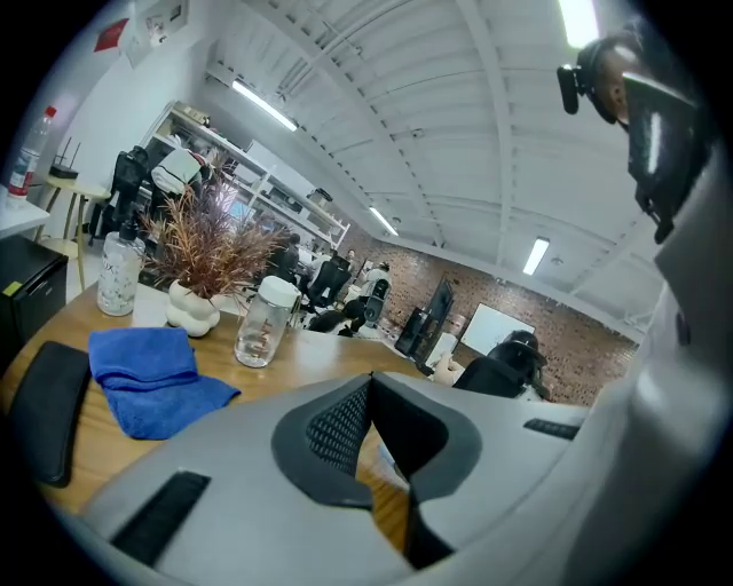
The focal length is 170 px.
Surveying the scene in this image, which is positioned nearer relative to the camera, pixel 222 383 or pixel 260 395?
pixel 222 383

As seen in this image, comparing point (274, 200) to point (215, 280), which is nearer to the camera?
point (215, 280)

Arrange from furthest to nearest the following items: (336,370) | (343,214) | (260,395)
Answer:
(343,214) → (336,370) → (260,395)

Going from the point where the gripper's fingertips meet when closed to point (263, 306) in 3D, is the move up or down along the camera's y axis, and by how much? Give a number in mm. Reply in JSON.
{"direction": "up", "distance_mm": 32}

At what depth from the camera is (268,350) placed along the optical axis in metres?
0.265

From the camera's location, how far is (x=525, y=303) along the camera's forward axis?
2.759 m

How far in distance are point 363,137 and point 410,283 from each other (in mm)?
3094

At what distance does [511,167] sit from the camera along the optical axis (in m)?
1.281

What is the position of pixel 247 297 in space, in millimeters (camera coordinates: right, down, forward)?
(-1549, 63, 1974)

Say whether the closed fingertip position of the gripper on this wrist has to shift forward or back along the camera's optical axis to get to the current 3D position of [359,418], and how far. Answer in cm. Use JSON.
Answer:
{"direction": "back", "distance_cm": 2.3}

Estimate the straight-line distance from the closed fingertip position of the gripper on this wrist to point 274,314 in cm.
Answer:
21.3

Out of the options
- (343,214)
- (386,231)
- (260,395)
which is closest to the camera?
(260,395)

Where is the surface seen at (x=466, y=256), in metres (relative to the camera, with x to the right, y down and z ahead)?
(2.262, -0.810, 3.619)

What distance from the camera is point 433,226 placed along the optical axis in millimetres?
3529

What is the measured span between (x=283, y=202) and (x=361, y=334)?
286.8cm

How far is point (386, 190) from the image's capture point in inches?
124.27

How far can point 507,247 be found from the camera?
2.741 m

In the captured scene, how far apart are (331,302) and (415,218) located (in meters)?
2.616

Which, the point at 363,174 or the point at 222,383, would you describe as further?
the point at 363,174

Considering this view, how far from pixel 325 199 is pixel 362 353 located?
10.462ft

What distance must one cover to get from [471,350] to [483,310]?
0.844 metres

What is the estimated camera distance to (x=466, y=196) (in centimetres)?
223.6

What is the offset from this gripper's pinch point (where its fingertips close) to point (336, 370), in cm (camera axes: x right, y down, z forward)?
(-8.7, 14.0, 29.2)

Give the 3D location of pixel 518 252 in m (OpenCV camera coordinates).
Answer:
(2.877, -0.765, 2.663)

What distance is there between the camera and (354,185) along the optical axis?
3393mm

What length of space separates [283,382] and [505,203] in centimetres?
282.6

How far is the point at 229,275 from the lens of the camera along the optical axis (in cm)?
23.9
